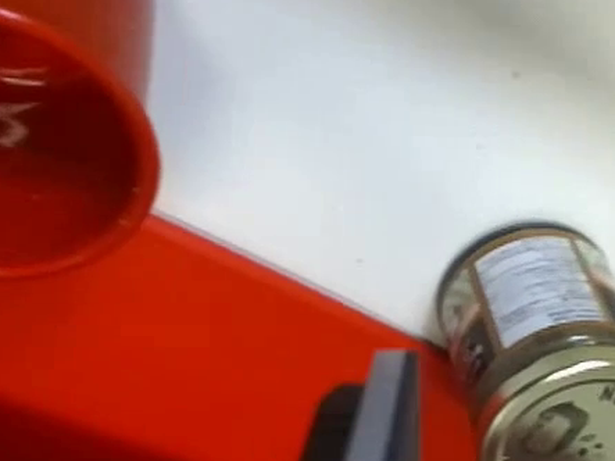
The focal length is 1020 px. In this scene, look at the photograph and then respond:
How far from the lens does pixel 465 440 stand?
444mm

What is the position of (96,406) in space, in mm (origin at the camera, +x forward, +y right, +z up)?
(425, -82, -70)

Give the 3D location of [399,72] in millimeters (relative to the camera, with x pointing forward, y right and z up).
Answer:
(360, 33, 55)

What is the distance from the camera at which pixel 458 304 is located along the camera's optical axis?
393mm

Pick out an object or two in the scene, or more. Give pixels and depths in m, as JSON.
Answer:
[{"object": "white-walled drawer", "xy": [610, 21], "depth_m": 0.352}]

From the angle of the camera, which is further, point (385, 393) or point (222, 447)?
point (222, 447)

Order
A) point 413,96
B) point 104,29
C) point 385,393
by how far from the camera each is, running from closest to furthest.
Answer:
point 385,393 → point 104,29 → point 413,96

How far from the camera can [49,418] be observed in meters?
0.43

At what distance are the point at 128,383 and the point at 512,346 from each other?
16.0 centimetres

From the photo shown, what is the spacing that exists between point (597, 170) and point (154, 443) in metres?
0.21

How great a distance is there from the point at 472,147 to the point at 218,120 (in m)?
0.09

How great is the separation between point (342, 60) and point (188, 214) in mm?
82

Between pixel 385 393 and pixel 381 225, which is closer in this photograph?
pixel 385 393

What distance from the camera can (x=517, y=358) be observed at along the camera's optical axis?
0.34m

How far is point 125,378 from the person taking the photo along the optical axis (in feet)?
1.38

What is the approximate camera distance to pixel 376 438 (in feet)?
0.42

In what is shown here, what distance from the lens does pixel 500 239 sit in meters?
0.39

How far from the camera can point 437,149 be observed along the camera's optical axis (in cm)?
37.7
